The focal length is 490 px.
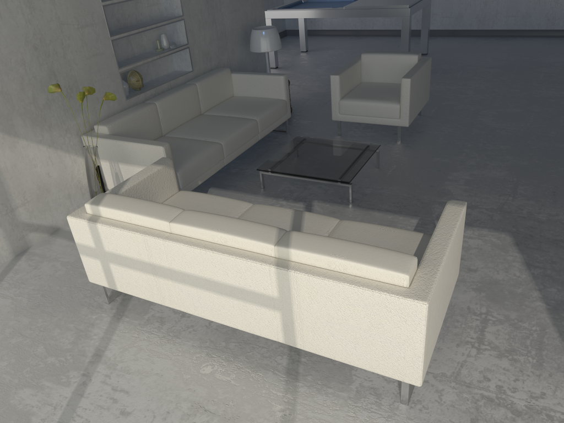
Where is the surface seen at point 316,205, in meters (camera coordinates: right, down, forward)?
(0.26, -0.04, 3.63)

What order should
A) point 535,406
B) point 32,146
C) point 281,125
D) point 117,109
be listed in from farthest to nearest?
1. point 281,125
2. point 117,109
3. point 32,146
4. point 535,406

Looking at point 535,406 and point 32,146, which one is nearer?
point 535,406

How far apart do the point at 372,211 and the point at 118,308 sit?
71.5 inches

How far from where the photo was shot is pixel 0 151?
10.4 feet

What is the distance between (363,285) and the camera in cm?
187

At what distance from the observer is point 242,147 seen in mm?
4208

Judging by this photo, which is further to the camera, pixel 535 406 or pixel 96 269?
pixel 96 269

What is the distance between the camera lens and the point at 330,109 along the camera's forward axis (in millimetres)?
5518

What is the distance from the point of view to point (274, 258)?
2.07m

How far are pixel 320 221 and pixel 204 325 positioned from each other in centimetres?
85

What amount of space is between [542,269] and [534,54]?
5.14 meters

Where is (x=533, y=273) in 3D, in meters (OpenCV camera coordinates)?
(1.41, 0.35, 2.75)

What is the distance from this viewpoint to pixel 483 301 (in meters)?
2.59

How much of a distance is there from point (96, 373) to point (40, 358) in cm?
35

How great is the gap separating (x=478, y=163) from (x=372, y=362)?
8.35 feet

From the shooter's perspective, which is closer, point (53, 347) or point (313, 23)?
point (53, 347)

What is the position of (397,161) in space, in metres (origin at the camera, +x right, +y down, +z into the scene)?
(0.99, -0.43, 4.17)

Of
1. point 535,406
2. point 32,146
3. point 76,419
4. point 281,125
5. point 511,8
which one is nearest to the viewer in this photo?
point 535,406

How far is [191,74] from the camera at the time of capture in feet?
15.5

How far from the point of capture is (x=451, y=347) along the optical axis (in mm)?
2331

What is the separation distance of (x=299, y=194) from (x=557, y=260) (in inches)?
71.0

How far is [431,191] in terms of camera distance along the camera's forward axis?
366 cm
